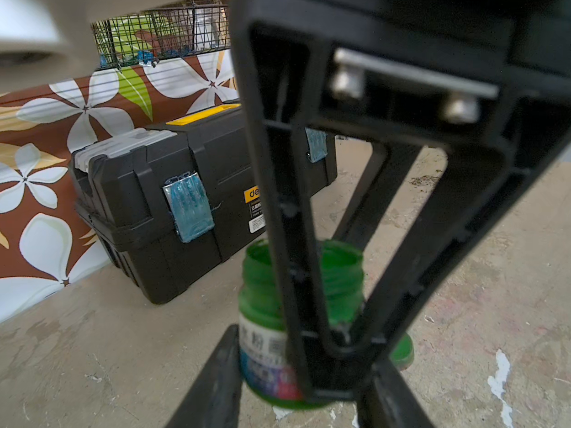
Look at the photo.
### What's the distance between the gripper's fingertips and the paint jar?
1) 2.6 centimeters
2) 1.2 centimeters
1

